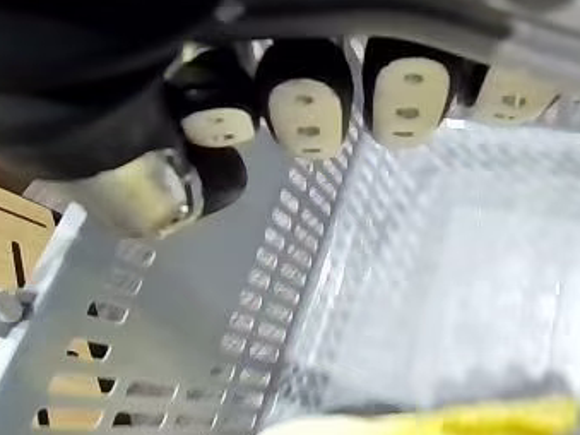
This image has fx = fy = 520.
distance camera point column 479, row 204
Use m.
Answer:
0.362 metres
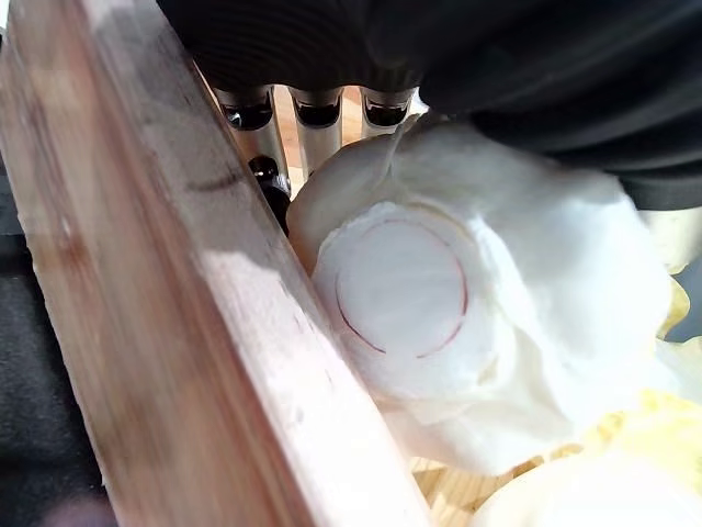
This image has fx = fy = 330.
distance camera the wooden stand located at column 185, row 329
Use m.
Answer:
0.063 metres
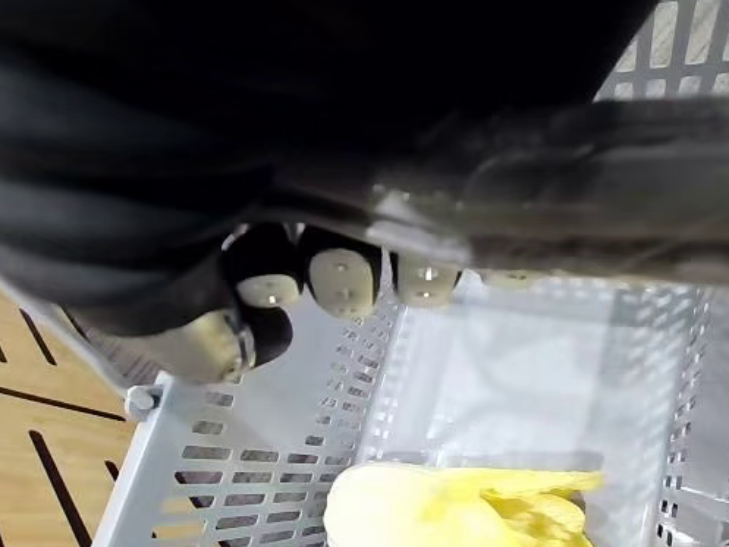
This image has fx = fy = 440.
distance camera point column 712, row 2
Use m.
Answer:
0.190 metres
